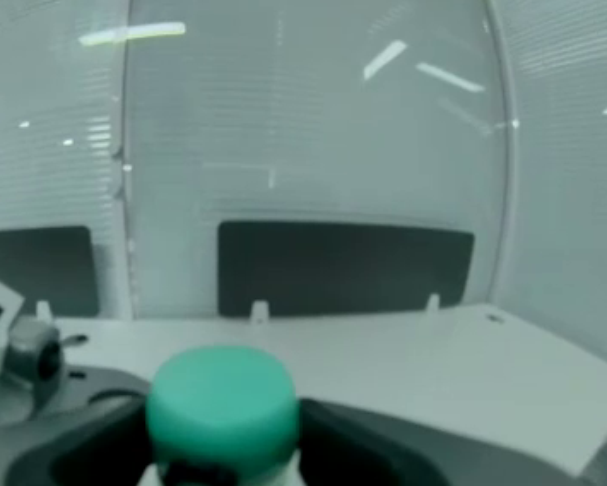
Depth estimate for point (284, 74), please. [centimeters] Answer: Roughly 60.3 centimeters.
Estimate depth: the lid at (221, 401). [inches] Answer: Roughly 2.6 inches.
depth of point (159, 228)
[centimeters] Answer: Roughly 54.3 centimeters.
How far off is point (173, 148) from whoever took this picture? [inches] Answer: Roughly 21.0 inches.
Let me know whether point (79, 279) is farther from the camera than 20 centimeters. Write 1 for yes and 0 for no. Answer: 1
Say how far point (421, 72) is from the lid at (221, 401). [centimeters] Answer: Roughly 96.6 centimeters.
